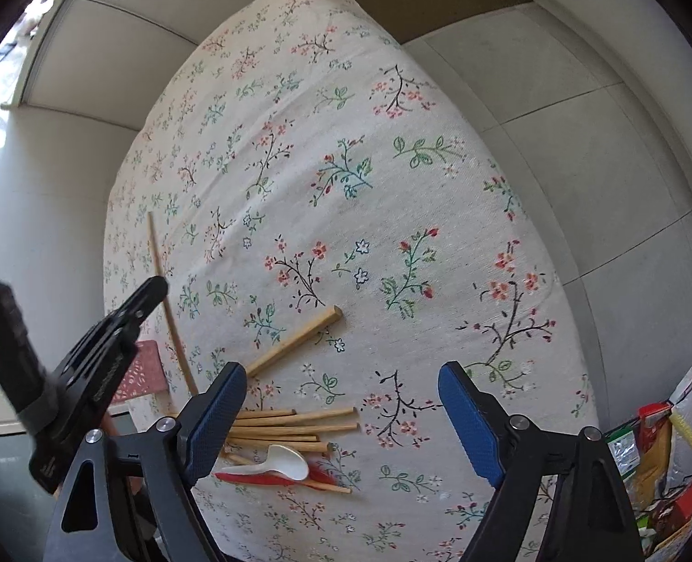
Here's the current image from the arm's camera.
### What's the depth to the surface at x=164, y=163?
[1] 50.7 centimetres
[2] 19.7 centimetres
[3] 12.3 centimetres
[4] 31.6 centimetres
4

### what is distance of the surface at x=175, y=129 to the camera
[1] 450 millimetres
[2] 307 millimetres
2

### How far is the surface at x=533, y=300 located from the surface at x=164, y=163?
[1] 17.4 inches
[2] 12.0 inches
1

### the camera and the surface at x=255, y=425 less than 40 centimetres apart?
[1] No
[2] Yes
2

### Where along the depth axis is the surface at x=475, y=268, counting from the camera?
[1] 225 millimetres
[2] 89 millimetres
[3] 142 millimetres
3

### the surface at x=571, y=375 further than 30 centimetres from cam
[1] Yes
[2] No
2

